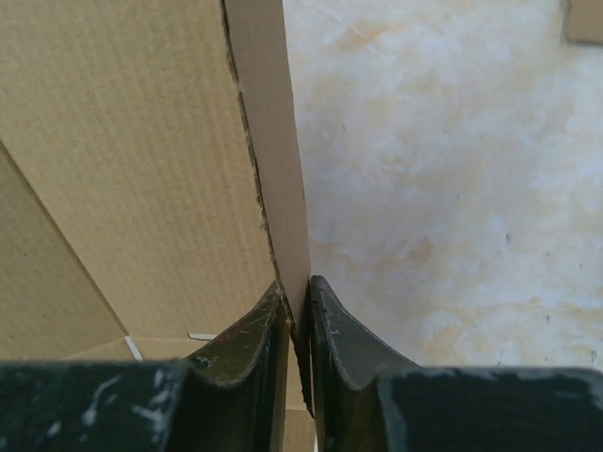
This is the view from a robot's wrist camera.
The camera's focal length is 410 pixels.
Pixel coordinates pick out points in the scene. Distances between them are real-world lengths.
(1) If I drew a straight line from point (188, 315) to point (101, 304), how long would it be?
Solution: 0.04 m
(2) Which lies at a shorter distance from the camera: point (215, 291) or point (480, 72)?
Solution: Point (215, 291)
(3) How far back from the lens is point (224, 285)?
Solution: 0.16 m
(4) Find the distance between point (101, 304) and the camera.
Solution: 0.18 m
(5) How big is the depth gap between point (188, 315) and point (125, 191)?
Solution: 0.03 m
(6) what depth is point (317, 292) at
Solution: 0.12 m
